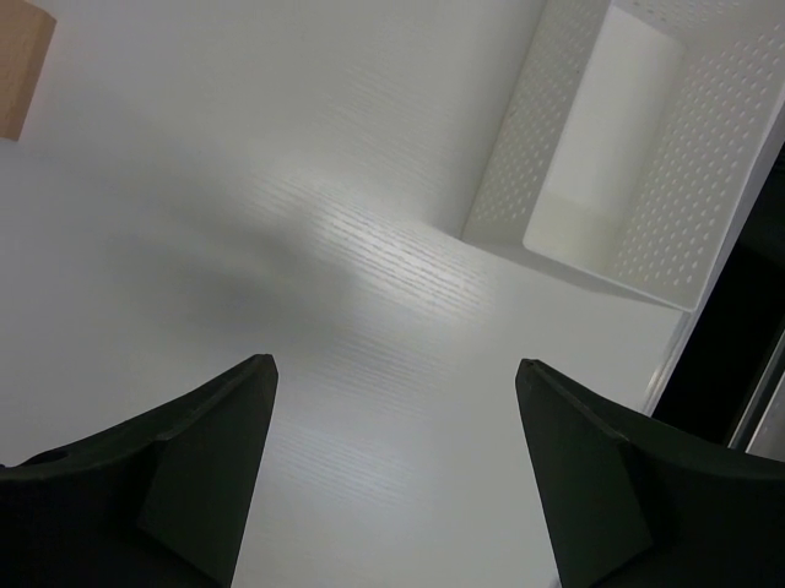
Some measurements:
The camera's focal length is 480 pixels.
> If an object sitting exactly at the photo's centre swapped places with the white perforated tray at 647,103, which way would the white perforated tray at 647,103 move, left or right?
left
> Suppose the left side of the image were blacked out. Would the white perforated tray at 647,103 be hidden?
no
